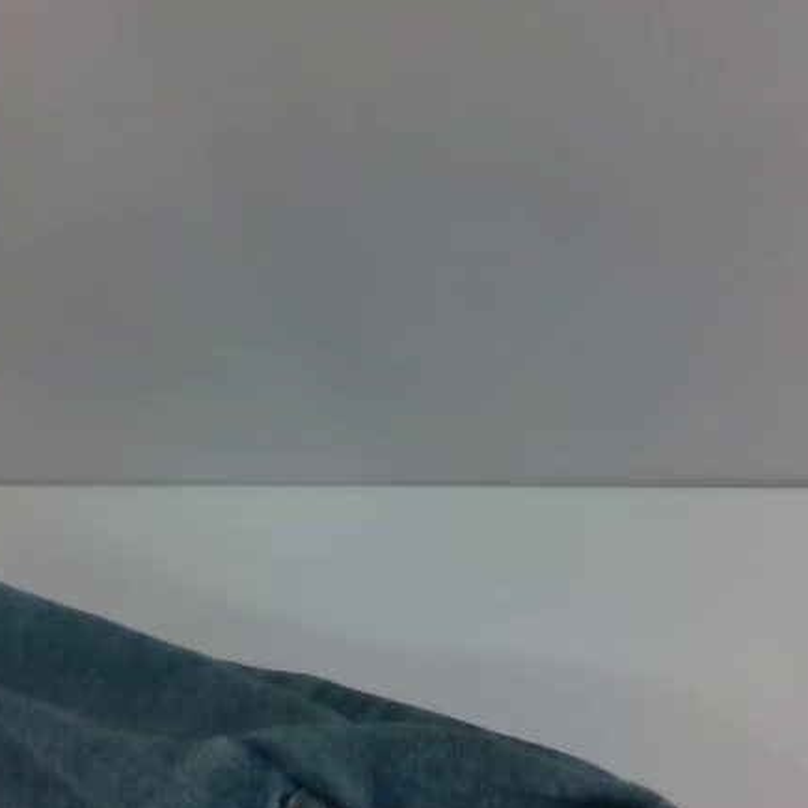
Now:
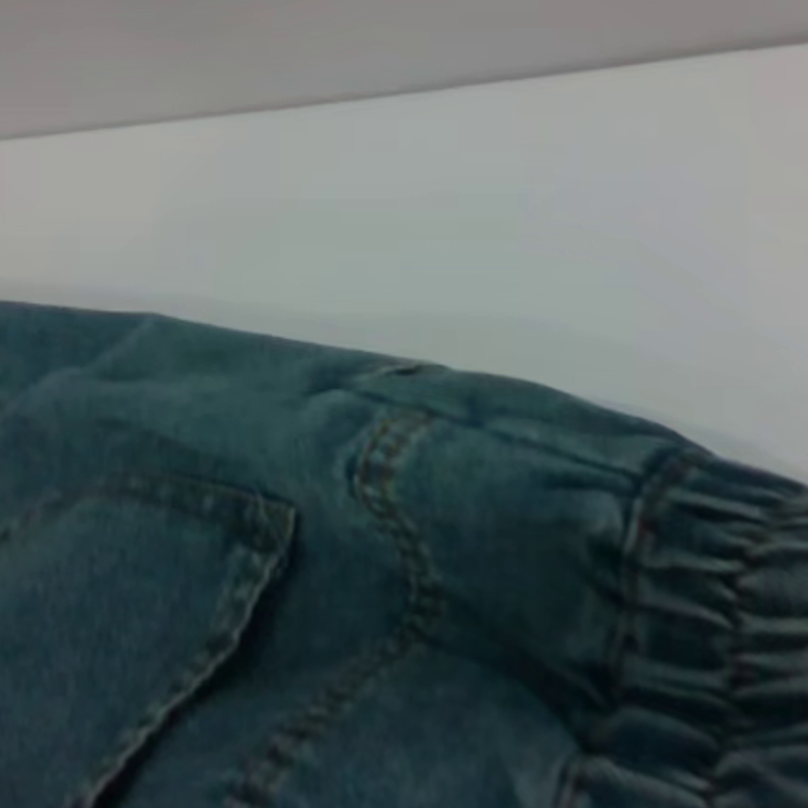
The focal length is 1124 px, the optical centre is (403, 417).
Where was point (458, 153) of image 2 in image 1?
[602, 545]
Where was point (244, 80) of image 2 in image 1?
[415, 460]
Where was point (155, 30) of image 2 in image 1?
[347, 409]
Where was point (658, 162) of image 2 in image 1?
[793, 578]
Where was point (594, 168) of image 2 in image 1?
[731, 575]
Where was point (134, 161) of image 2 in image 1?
[304, 516]
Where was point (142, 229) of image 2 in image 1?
[300, 576]
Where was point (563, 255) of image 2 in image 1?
[696, 650]
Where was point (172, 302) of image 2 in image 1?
[317, 644]
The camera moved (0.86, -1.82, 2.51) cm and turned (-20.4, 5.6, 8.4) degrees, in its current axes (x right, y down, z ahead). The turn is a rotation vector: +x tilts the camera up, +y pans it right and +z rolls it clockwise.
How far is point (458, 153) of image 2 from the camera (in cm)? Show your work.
In image 1: (602, 545)
Lens distortion: small
Corrected for the turn = (602, 545) rotated by (20.4, -5.6, -8.4) degrees = (480, 118)
Disparity in y = 118 - 153 = -35 px
Pixels from centre = 118 - 417 = -299 px
Depth = (focal length * move down - pixels from centre * move ahead) / disparity = (1124 * (-1.82) - (-299) * 2.51) / (-35) = (-2045.68 - (-750.49)) / (-35) = -1295.19 / (-35) = 37.0 cm
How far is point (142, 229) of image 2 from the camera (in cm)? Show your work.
In image 1: (300, 576)
Lens distortion: small
Corrected for the turn = (300, 576) rotated by (20.4, -5.6, -8.4) degrees = (180, 194)
Disparity in x = 180 - 142 = 38 px
Pixels from centre = 180 - 403 = -223 px
Depth = (focal length * move right - pixels from centre * move ahead) / disparity = (1124 * 0.86 - (-223) * 2.51) / 38 = (966.64 - (-559.73)) / 38 = 1526.37 / 38 = 40.2 cm
